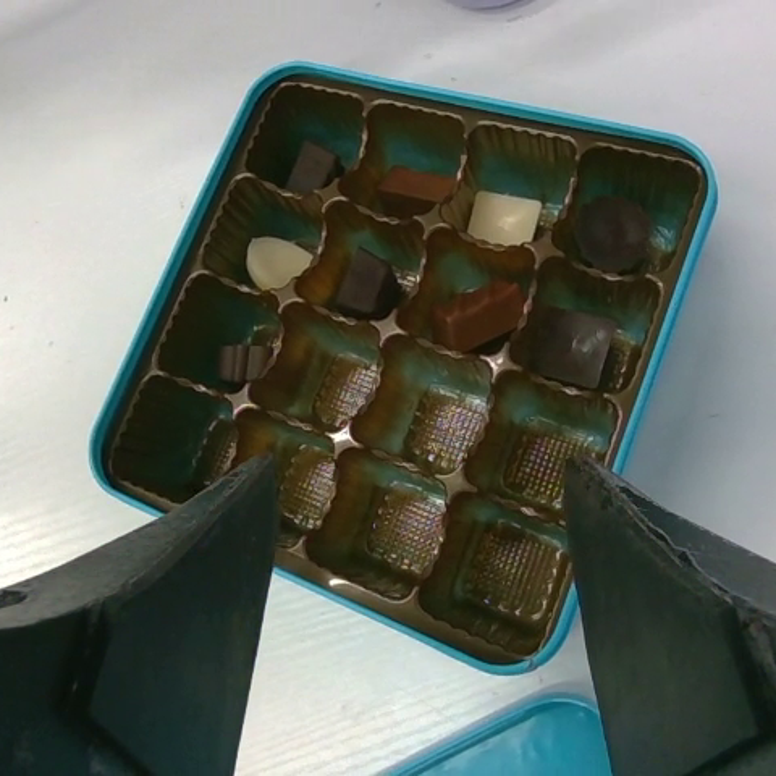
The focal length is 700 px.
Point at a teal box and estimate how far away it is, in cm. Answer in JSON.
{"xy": [417, 432], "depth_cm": 27.7}
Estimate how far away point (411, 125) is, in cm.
27.0
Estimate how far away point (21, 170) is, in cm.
37.5
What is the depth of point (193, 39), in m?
0.368
